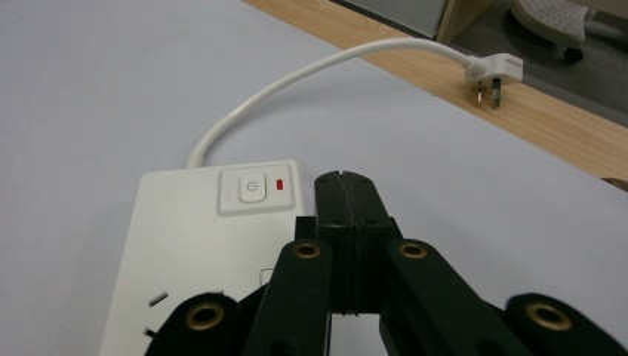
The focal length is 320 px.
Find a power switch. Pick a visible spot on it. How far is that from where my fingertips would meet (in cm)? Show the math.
Where the fingertips would meet: at (338, 196), depth ≈ 11.2 cm
Power switch: at (254, 180), depth ≈ 16.6 cm
Forward = object depth − fingertip depth = 16.6 − 11.2 = 5.4 cm
Right of the fingertips ≈ -3.9 cm
Down from the fingertips ≈ -0.5 cm
Straight-line distance = √(forward² + right² + down²) = √(5.4² + (-3.9)² + (-0.5)²) = 6.7 cm
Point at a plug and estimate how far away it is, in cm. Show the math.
Location: (495, 70)
Edge pixels: (467, 80), (520, 80)
Apparent size = 520 − 467 = 53 px
True size ≈ 4.1 cm
Depth = focal length × true size ÷ apparent size = 320 × 4.1 ÷ 53 = 24.8 cm
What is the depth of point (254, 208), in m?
0.16
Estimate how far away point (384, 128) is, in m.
0.23
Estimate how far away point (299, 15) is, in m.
0.35
